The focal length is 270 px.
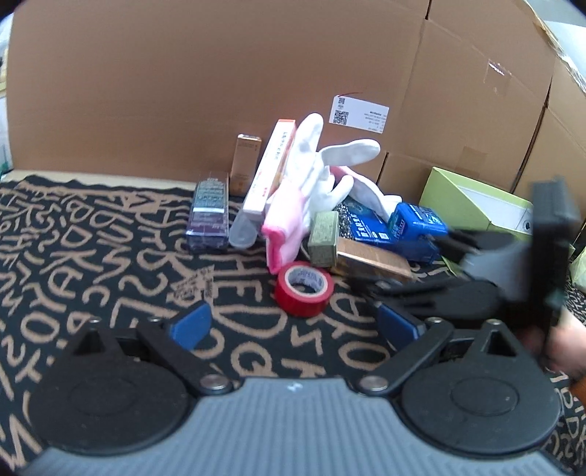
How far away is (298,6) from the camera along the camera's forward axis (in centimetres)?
24.0

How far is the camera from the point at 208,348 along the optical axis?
16.7cm

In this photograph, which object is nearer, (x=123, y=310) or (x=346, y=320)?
(x=123, y=310)

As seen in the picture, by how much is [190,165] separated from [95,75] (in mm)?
206

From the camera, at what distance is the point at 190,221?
244 mm

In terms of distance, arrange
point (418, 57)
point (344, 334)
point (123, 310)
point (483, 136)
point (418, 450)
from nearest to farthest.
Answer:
point (418, 450)
point (123, 310)
point (344, 334)
point (418, 57)
point (483, 136)

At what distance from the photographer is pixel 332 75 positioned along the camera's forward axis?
29.9 centimetres

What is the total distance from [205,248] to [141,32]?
0.294 meters

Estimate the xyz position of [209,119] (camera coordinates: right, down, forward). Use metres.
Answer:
(-0.110, -0.151, 0.318)

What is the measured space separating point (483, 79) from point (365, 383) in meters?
0.466

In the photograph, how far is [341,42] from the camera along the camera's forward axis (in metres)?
0.272

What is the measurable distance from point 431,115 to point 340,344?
34.3 centimetres

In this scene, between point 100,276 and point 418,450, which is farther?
point 100,276

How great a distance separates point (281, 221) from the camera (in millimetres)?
196

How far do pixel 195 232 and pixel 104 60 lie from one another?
0.288m

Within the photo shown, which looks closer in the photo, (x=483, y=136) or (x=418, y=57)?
(x=418, y=57)

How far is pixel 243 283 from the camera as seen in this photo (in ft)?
0.739

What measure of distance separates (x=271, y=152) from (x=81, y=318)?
0.722 feet

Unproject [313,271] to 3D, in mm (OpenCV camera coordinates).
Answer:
(16, 30, 232)

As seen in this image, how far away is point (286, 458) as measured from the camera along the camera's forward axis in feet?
0.123

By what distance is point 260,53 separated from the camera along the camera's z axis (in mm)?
275

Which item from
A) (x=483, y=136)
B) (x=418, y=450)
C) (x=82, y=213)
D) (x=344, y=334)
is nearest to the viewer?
(x=418, y=450)

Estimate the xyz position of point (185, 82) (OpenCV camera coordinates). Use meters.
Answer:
(-0.138, -0.195, 0.284)
